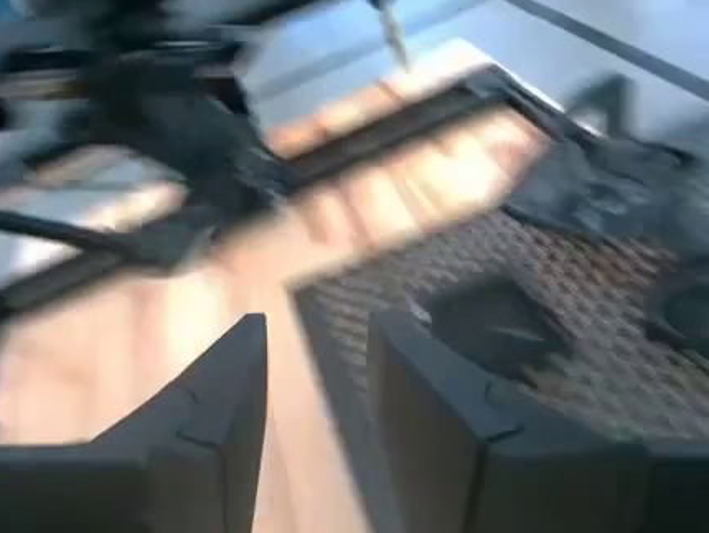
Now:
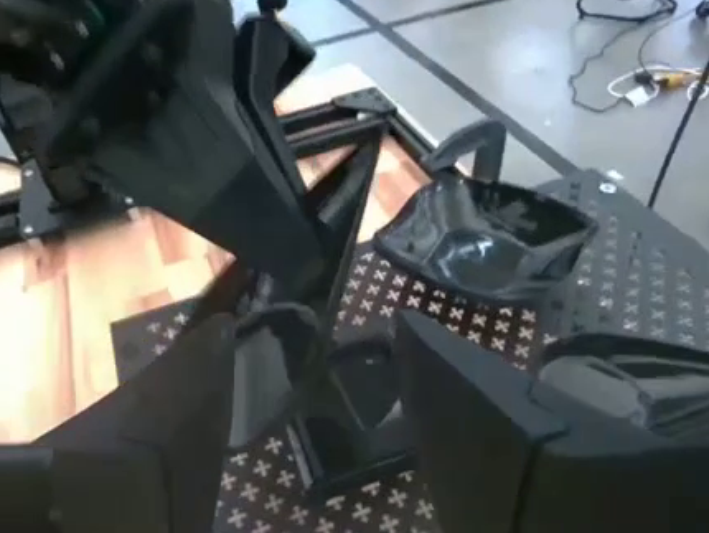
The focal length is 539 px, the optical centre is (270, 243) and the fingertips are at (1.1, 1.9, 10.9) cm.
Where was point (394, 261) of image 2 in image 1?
[518, 216]
